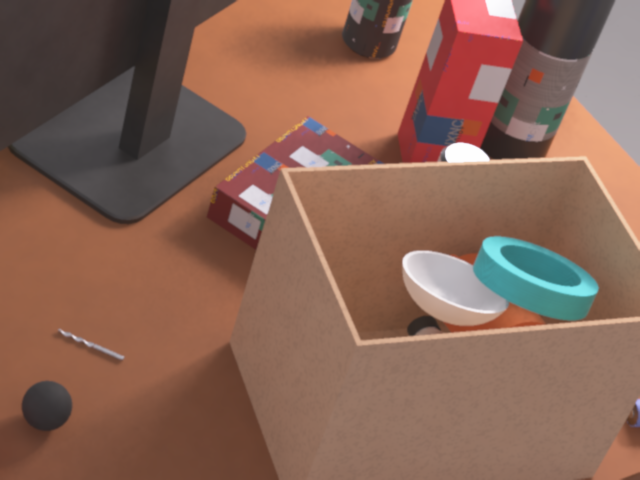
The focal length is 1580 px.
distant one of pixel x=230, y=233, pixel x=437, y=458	pixel x=230, y=233
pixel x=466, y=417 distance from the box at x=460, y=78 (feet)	1.4
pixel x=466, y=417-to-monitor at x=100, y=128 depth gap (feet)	1.0
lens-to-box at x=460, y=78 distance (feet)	5.3
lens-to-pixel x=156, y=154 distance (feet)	5.3
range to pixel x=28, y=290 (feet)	4.8
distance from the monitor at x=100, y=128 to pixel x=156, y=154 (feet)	0.2
